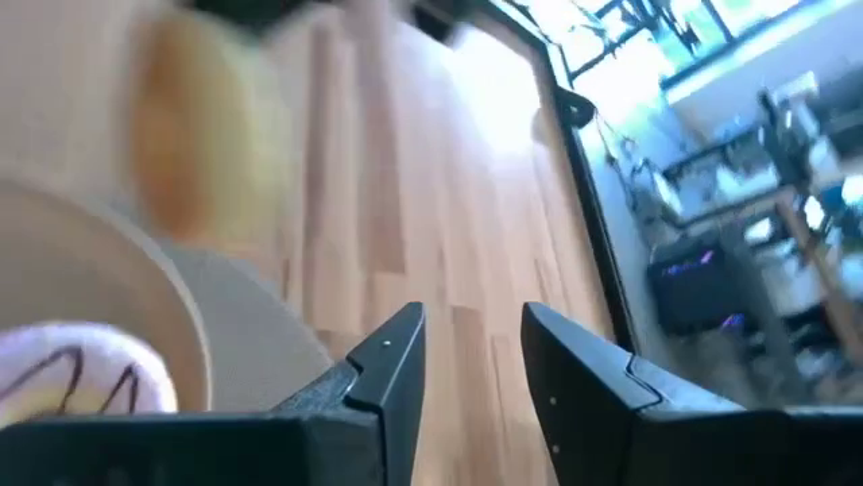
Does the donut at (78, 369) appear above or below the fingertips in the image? Below
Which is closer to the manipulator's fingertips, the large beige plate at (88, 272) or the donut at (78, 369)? The donut
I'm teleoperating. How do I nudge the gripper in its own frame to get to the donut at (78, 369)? 15.1 cm left / 4.8 cm down / 4.4 cm forward
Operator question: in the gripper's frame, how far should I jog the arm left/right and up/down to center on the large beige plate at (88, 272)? 17.8 cm left / 2.8 cm down
